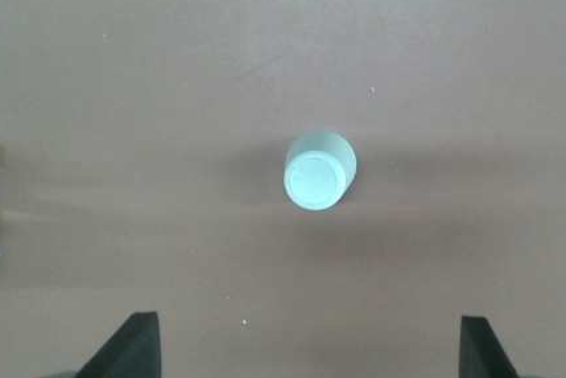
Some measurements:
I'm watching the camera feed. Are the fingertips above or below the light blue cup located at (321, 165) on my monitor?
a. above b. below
b
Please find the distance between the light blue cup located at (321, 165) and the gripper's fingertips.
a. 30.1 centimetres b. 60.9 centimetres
a
